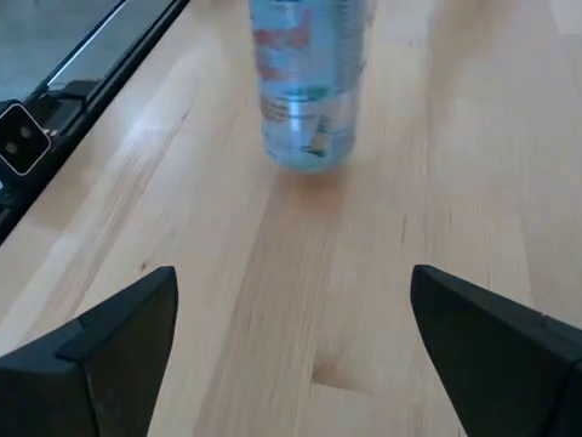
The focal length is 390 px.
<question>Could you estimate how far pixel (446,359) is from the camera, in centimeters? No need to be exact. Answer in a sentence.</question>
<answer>The distance from the camera to pixel (446,359) is 9 cm.</answer>
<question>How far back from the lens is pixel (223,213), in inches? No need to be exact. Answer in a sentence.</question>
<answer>The distance from the camera to pixel (223,213) is 10 in.</answer>
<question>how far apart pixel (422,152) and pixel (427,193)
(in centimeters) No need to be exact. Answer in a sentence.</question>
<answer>The segment joining pixel (422,152) and pixel (427,193) has a length of 4 cm.</answer>
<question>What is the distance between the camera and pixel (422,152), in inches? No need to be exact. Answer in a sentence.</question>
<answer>Seen from the camera, pixel (422,152) lies at a depth of 10 in.</answer>
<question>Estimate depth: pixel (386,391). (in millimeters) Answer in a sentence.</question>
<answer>The estimated depth of pixel (386,391) from the camera is 175 mm.</answer>
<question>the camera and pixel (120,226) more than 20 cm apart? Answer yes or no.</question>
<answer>Yes</answer>
